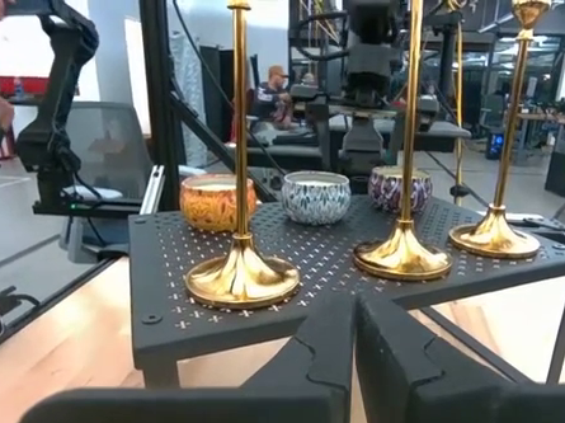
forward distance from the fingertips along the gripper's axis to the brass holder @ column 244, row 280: 108 mm.
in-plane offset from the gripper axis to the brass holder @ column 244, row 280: 50 mm left and 49 mm down.
